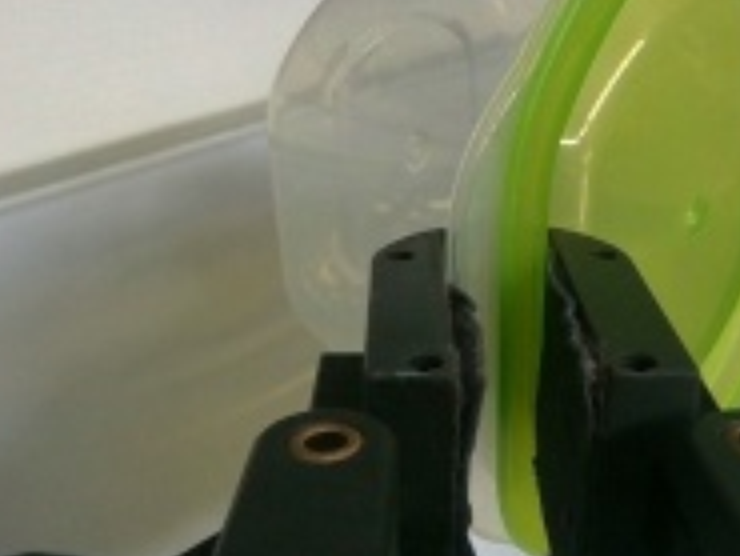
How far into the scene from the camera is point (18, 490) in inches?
6.92

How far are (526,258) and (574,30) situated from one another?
0.087 feet

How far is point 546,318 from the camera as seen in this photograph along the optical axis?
0.102 m

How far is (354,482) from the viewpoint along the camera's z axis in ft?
0.214

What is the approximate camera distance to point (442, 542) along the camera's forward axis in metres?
0.078

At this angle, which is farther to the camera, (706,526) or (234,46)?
(234,46)

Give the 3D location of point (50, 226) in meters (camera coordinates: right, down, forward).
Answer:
(-0.075, -0.012, 0.208)

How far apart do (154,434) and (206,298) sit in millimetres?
38

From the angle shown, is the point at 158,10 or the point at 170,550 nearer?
the point at 170,550

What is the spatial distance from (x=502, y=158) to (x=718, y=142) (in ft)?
0.224

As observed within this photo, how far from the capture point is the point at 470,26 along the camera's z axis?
0.422 feet

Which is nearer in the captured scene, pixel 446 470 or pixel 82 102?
pixel 446 470

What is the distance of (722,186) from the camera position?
154 millimetres

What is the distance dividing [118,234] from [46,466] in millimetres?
60

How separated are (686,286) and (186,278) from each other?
118mm

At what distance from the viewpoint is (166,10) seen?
24.0cm

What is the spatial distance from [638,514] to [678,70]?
3.33 inches

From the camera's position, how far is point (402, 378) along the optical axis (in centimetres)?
7.6

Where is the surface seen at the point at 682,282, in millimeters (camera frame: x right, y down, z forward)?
(59, 1, 161)

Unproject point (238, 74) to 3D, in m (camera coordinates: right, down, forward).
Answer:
(-0.036, -0.056, 0.240)

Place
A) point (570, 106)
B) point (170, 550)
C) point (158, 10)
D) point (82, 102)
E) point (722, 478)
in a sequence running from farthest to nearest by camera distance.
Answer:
point (158, 10), point (82, 102), point (170, 550), point (570, 106), point (722, 478)

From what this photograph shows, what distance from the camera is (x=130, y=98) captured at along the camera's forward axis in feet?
0.723

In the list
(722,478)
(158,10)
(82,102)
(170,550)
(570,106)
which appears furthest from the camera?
(158,10)
